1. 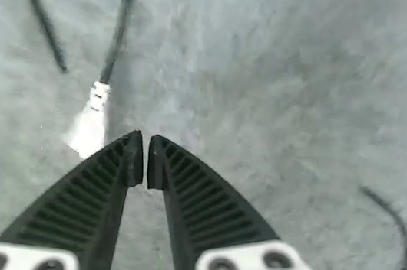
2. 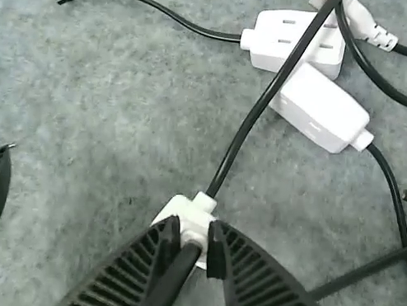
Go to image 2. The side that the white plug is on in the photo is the right.
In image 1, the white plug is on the left.
